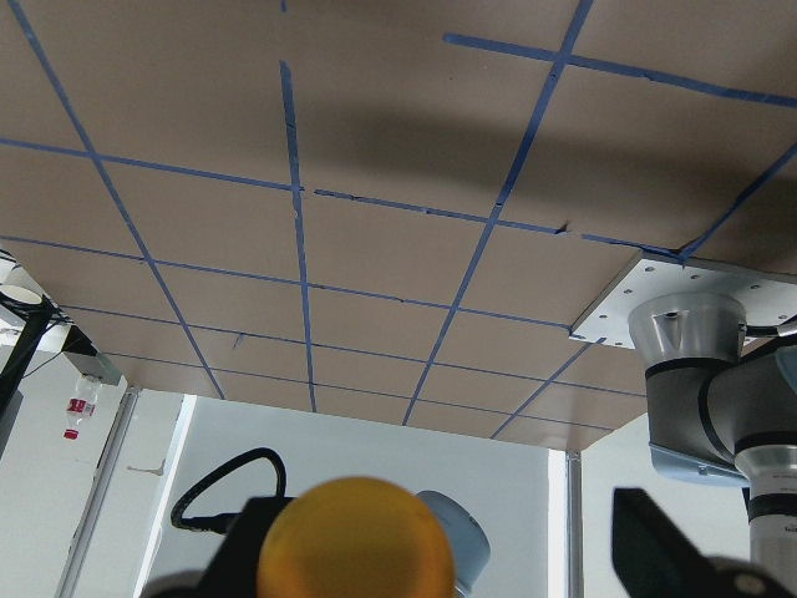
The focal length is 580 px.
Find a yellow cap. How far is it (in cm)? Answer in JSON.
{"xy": [355, 538], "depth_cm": 11.5}
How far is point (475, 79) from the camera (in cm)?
51.4
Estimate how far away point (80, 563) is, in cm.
137.0
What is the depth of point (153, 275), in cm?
92.3
